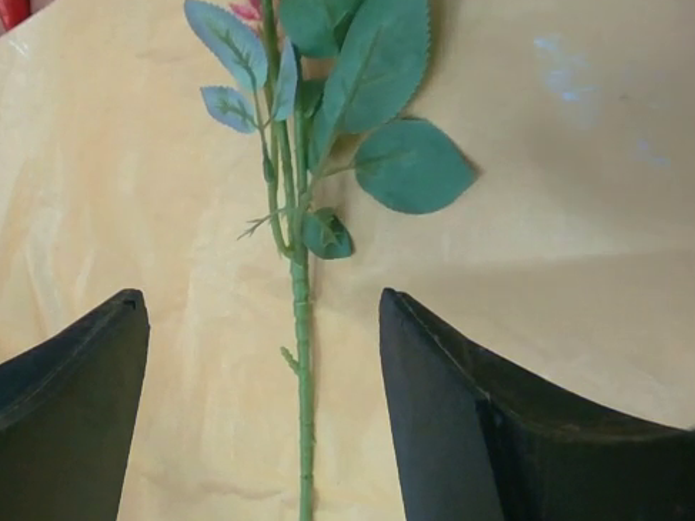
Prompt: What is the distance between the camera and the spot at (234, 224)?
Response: The spot at (234, 224) sits 269 mm from the camera.

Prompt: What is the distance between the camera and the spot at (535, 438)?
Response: The spot at (535, 438) sits 65 mm from the camera.

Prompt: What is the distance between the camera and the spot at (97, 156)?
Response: The spot at (97, 156) sits 329 mm from the camera.

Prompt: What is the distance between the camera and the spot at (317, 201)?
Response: The spot at (317, 201) sits 235 mm from the camera.

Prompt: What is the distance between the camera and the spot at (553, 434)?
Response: The spot at (553, 434) sits 65 mm from the camera.

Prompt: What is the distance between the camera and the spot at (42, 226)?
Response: The spot at (42, 226) sits 375 mm from the camera.

